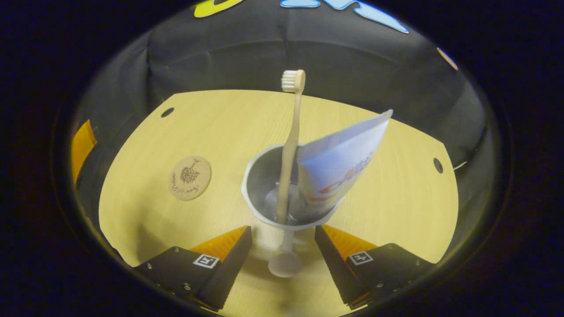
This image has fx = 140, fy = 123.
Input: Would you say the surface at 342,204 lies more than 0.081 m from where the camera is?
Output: Yes
